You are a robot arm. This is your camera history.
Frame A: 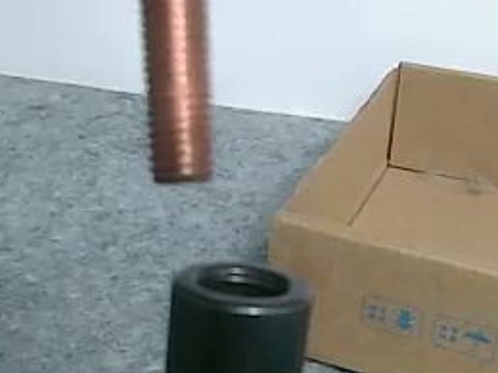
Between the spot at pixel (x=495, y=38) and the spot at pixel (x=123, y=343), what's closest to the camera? the spot at pixel (x=123, y=343)
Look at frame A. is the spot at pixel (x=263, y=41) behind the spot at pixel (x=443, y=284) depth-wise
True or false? true
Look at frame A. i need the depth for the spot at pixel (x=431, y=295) 0.254 metres
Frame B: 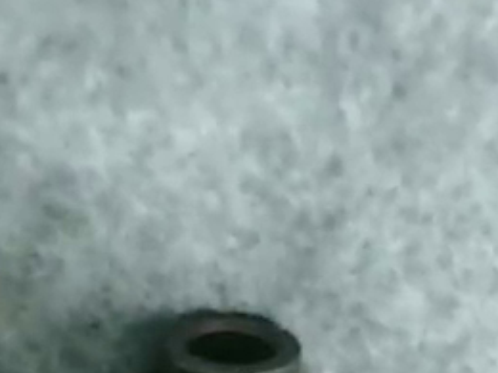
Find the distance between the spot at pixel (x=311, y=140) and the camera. 0.104 metres
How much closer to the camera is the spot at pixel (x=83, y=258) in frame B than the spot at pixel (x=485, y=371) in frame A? 0.146 metres
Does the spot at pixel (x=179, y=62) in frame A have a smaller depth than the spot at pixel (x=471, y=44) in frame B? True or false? false
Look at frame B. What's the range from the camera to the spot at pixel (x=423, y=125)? 0.102 metres
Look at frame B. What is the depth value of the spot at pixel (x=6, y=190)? 0.110 metres
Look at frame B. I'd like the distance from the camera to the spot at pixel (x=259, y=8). 0.100 metres
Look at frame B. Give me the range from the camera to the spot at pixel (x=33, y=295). 0.114 metres
